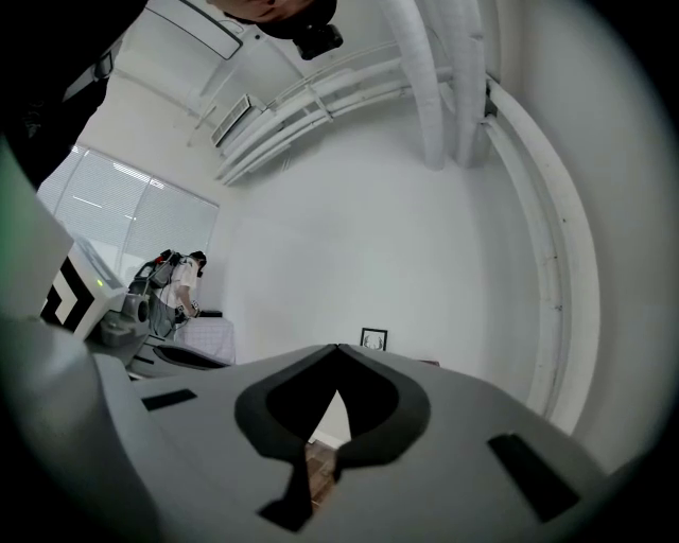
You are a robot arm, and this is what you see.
Subtracting the depth of the surface at (x=468, y=249) from that of the surface at (x=221, y=290) gives 124.4 cm.
Seen from the camera, the surface at (x=206, y=297) lies at a depth of 178.7 cm.
Seen from the camera, the surface at (x=395, y=339) lies at a depth of 80.6 cm.
The distance between the lens and the surface at (x=300, y=310) is 116.7 cm.
The depth of the surface at (x=362, y=330) is 90.9 cm.
In camera coordinates, the surface at (x=233, y=150) has a depth of 150.9 cm.
